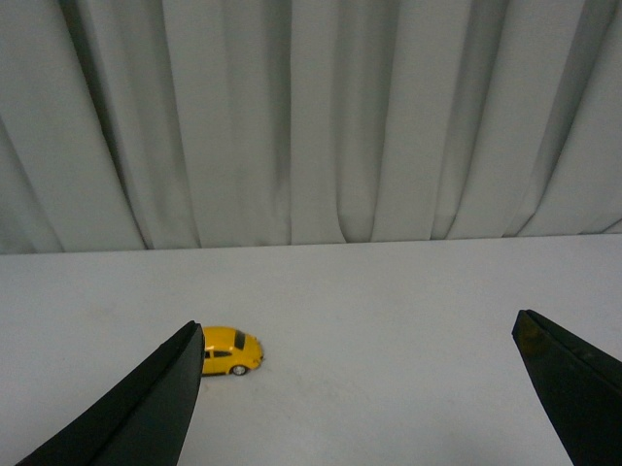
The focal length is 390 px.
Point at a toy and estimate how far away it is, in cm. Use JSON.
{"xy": [232, 350], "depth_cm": 37.4}
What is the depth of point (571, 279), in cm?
55.4
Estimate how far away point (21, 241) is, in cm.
53.9
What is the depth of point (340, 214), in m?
0.54
